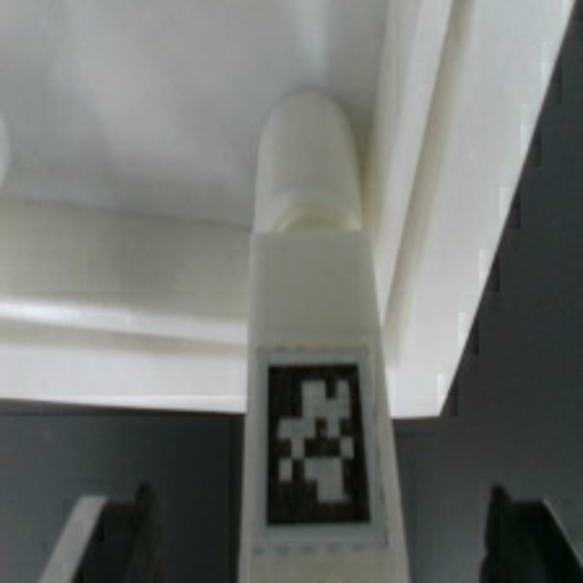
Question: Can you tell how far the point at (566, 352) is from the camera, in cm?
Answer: 18.0

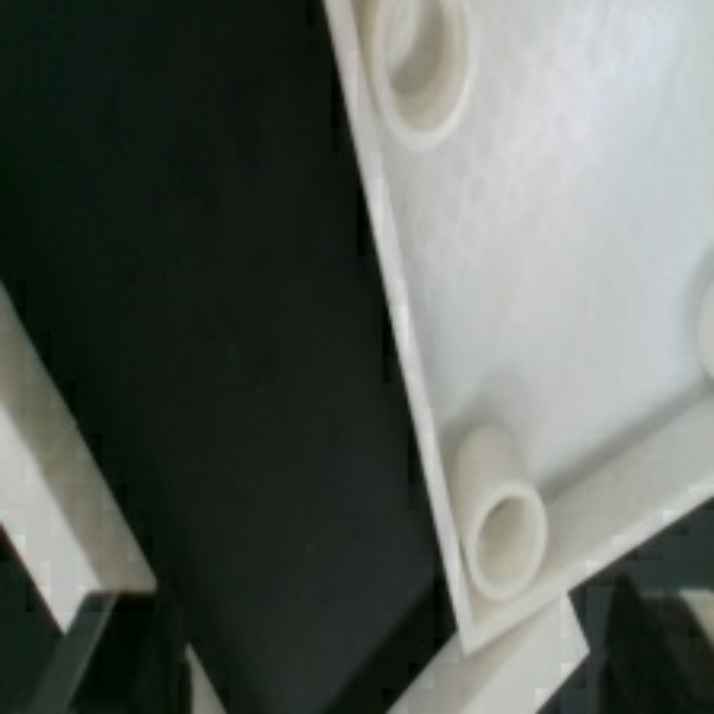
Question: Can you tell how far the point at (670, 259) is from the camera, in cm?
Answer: 22.5

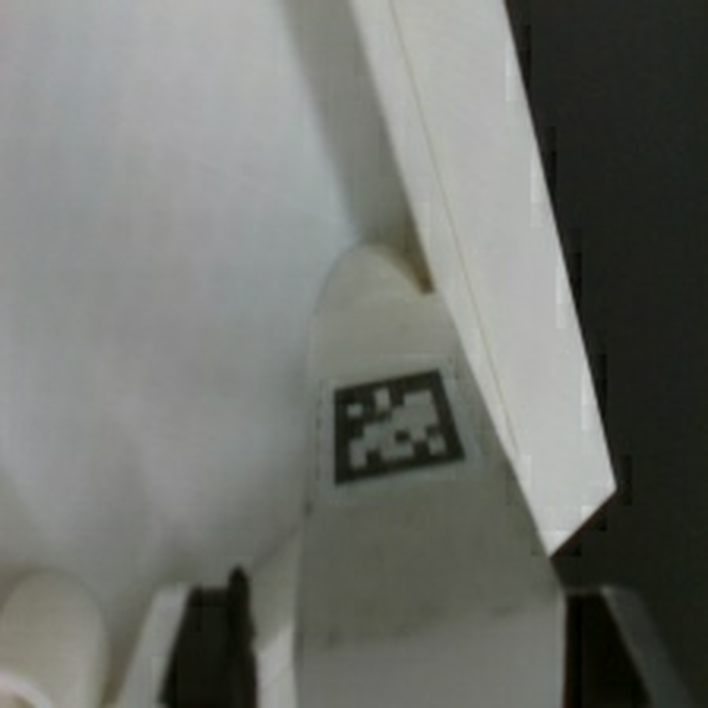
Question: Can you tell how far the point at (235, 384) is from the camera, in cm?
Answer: 14.6

